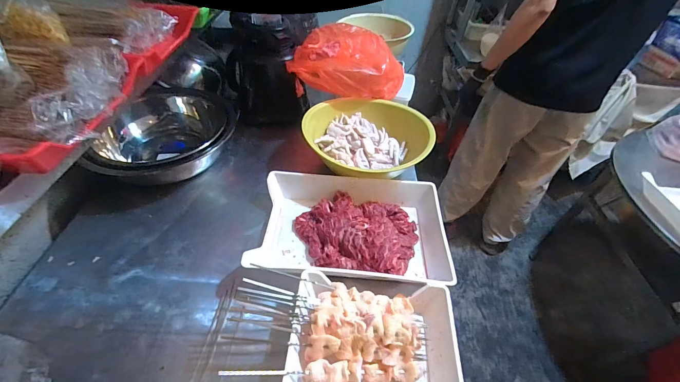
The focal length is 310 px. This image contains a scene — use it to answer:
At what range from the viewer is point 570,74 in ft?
3.412

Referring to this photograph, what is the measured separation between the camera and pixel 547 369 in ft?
4.116

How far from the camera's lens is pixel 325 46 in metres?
0.961

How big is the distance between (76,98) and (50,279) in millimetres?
401

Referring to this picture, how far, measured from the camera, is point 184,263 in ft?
2.012

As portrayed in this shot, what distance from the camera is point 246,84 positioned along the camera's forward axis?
88.3cm

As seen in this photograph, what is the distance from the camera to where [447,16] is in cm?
179.5

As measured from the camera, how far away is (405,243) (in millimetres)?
639

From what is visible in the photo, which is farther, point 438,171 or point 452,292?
point 438,171

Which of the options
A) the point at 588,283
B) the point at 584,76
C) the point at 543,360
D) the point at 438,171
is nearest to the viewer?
the point at 584,76

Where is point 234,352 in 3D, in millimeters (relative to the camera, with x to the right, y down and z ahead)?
(-171, 261, 504)

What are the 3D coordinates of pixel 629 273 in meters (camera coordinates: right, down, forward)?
(1.211, 0.347, 1.302)

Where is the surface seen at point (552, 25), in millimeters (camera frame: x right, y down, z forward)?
(695, -540, 1019)

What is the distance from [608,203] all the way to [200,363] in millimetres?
1513

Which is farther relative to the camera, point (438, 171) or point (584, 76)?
point (438, 171)

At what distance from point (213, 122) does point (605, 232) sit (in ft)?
4.994

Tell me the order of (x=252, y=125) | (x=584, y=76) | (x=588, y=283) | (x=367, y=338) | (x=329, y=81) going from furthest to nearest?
(x=588, y=283) > (x=584, y=76) > (x=252, y=125) > (x=329, y=81) > (x=367, y=338)

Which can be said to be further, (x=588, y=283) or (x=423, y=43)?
(x=423, y=43)

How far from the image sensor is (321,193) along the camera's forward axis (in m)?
0.739

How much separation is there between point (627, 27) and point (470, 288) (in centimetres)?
112.0

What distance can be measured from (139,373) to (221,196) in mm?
390

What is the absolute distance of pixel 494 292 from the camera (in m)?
1.488

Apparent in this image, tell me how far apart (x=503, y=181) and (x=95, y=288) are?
1.471m
